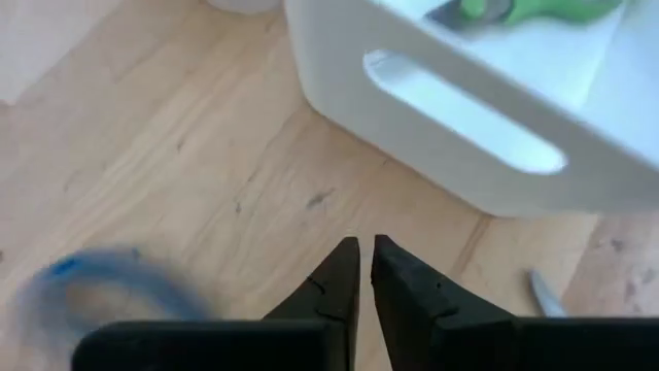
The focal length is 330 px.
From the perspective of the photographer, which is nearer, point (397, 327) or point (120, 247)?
point (397, 327)

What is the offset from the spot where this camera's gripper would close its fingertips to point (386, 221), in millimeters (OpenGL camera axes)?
(12, 6, -30)

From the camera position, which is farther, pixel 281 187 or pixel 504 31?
pixel 504 31

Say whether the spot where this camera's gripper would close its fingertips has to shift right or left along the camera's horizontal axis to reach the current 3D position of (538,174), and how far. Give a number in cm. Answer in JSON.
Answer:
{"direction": "right", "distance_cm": 4.8}

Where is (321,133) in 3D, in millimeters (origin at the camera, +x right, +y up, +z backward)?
(-5, 24, -143)

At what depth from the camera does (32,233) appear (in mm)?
122

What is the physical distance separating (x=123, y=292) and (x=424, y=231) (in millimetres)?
119

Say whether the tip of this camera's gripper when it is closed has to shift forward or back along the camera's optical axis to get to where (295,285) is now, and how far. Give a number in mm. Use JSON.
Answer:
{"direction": "forward", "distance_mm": 20}

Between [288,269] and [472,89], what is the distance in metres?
0.091

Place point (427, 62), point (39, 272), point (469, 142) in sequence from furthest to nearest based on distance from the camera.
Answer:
point (39, 272)
point (469, 142)
point (427, 62)

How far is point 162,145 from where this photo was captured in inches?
5.27

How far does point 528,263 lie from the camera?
14.3 centimetres

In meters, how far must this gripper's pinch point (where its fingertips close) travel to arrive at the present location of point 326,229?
0.029

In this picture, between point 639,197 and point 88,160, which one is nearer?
point 639,197

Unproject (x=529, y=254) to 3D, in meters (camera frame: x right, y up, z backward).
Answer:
(0.086, -0.028, -0.144)

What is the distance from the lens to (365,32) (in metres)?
0.081

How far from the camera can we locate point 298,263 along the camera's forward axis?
0.131 meters

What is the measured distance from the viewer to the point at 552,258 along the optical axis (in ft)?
0.476

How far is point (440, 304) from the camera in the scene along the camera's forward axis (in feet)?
0.205

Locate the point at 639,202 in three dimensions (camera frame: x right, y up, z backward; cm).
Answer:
(7.5, -0.3, -8.0)

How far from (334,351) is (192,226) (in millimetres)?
107

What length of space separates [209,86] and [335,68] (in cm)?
6.5

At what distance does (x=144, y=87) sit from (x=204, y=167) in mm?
43

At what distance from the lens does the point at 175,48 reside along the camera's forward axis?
14.2 centimetres

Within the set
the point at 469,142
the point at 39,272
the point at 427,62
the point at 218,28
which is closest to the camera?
the point at 427,62

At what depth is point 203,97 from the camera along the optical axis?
0.459ft
